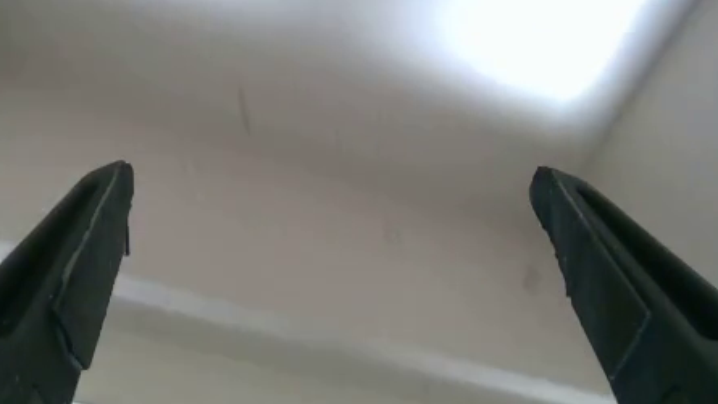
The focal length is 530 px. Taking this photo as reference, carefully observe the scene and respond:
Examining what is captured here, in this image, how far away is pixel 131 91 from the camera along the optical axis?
0.268 m

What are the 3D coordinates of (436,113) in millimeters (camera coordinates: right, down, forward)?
(40, -47, 290)

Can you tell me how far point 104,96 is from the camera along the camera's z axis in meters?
0.269

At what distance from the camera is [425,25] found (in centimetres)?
26.5

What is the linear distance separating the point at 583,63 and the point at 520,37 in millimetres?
36

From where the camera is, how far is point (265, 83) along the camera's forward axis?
273mm

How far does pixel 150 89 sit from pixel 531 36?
0.645 feet

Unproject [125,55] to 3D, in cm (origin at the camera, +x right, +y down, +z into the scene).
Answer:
(-12.1, -7.5, 25.9)

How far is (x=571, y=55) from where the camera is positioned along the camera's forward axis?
0.913 feet

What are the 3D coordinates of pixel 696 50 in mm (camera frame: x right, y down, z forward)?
(144, -65, 243)

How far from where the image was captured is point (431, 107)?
288 mm

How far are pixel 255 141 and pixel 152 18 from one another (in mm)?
81

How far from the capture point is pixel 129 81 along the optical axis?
26.6 cm

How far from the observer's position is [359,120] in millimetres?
288

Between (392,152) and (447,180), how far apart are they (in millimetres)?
37

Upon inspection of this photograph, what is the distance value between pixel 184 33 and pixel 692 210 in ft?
0.784

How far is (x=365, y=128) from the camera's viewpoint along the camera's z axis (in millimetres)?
291

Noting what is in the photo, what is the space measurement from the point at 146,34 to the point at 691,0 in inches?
10.04
